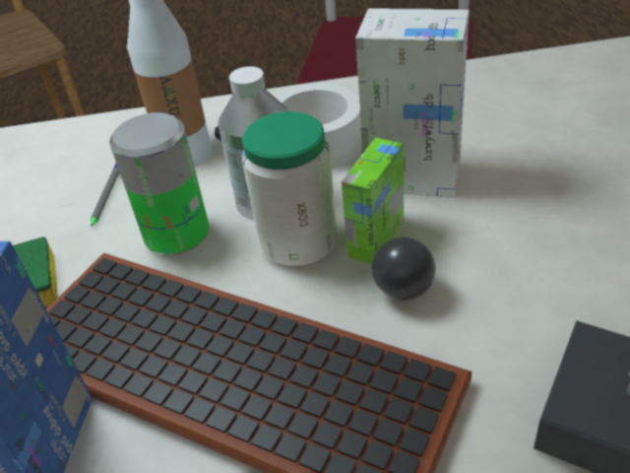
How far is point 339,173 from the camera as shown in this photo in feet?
2.381

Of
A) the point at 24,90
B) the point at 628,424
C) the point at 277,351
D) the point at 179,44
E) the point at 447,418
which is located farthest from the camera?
the point at 24,90

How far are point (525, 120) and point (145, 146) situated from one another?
16.95 inches

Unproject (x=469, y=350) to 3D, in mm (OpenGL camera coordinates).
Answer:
(121, -90, -536)

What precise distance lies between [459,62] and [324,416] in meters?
0.314

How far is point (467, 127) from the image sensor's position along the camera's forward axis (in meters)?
0.769

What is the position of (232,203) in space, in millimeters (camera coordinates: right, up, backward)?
(-85, 34, -704)

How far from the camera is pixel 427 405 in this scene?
1.580ft

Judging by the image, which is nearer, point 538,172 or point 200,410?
point 200,410

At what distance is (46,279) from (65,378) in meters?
0.144

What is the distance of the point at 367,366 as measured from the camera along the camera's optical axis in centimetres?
51.2

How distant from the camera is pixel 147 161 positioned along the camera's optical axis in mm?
576

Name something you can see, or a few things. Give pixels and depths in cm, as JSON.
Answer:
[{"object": "can", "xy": [160, 182], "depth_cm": 59.3}]

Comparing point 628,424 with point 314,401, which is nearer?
point 628,424

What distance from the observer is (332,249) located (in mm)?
628

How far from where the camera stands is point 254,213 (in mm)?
603

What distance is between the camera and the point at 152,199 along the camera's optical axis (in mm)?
603

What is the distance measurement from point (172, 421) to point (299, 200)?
202mm
